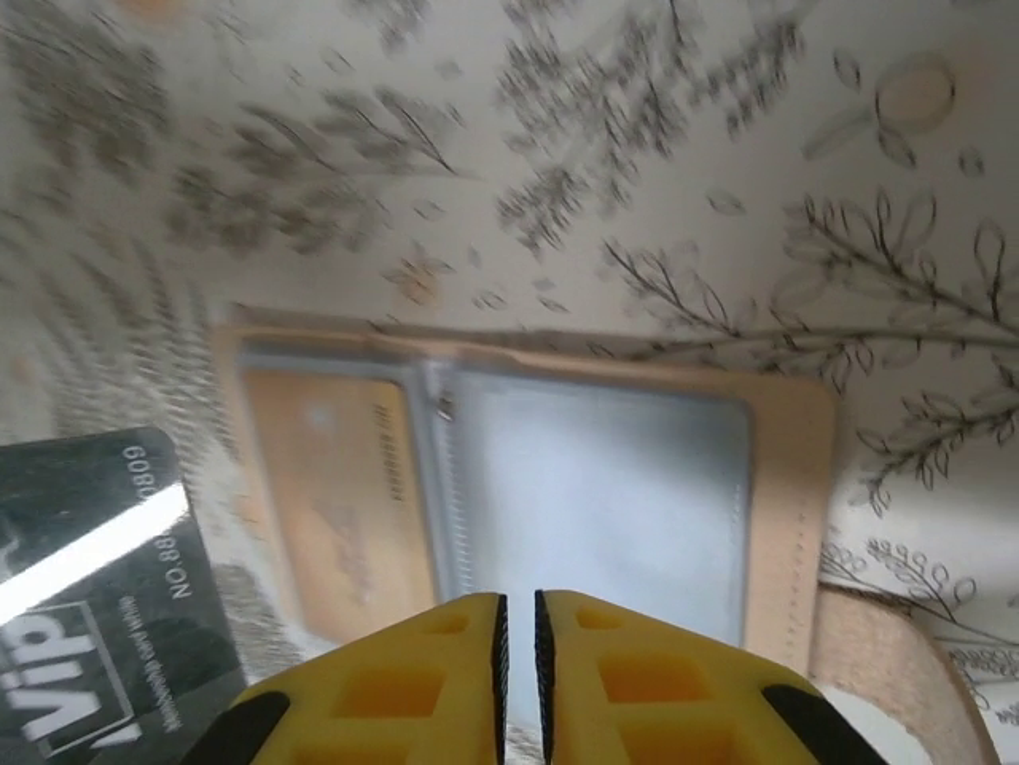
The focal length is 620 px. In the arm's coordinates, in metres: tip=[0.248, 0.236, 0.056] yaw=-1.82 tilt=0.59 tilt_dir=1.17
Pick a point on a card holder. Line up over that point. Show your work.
Card holder: pixel (526, 478)
Spot straight below the gripper: (629, 499)
Gap right in the picture: about -0.022 m
Gap up in the picture: about -0.002 m
Picture right, in the arm's axes = (cos(yaw), sin(yaw)) = (cos(-1.82), sin(-1.82)) = (-0.247, -0.969)
Picture up, in the arm's axes = (-sin(yaw), cos(yaw)) = (0.969, -0.247)
Move = gap right * picture right + gap up * picture up = -0.022 * (-0.247, -0.969) + (-0.002) * (0.969, -0.247) = (0.003, 0.022) m
Goal = tip + move = (0.248, 0.236) + (0.003, 0.022) = (0.251, 0.258) m
Distance to move = sqrt(0.003^2 + 0.022^2) = 0.022 m
Lined up to begin with (within 0.02 m)? 0.022 >= 0.02, so no
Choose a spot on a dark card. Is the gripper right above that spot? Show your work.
Dark card: pixel (96, 620)
Spot straight below the gripper: (629, 499)
Gap right in the picture: about -0.057 m
Gap up in the picture: about -0.002 m
Picture right, in the arm's axes = (cos(yaw), sin(yaw)) = (cos(-1.82), sin(-1.82)) = (-0.247, -0.969)
Picture up, in the arm's axes = (-sin(yaw), cos(yaw)) = (0.969, -0.247)
Move = gap right * picture right + gap up * picture up = -0.057 * (-0.247, -0.969) + (-0.002) * (0.969, -0.247) = (0.012, 0.056) m
Goal = tip + move = (0.248, 0.236) + (0.012, 0.056) = (0.260, 0.292) m
Distance to move = sqrt(0.012^2 + 0.056^2) = 0.057 m
Lined up (within 0.02 m)? 0.057 >= 0.02, so no
